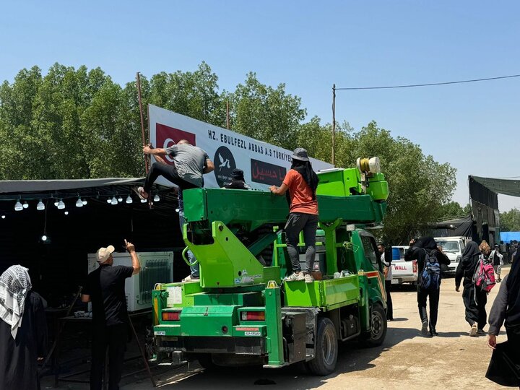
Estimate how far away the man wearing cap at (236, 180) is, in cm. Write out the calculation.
Opposite edges: (224, 186), (248, 186)
Physical size ≈ 34.0 cm
Apparent size = 248 - 224 = 24 px
Focal length ≈ 550 px
Distance from the camera = focal length × physical size / apparent size = 550 × 34.0 / 24 = 779.2 cm
